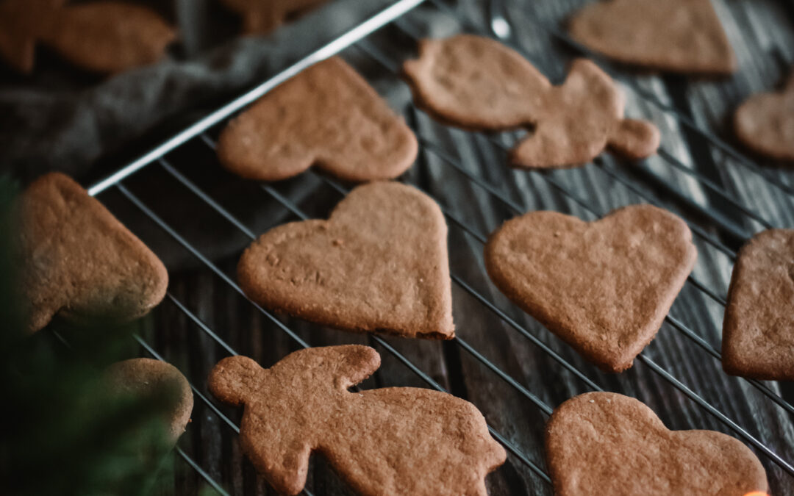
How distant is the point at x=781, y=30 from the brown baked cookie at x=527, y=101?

Approximately 0.126 metres

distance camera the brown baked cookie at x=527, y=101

Approximately 0.333 metres

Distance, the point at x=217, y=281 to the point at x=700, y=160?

Approximately 0.165 metres

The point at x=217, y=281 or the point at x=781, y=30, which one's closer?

The point at x=217, y=281

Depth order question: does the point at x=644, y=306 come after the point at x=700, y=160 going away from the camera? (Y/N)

N

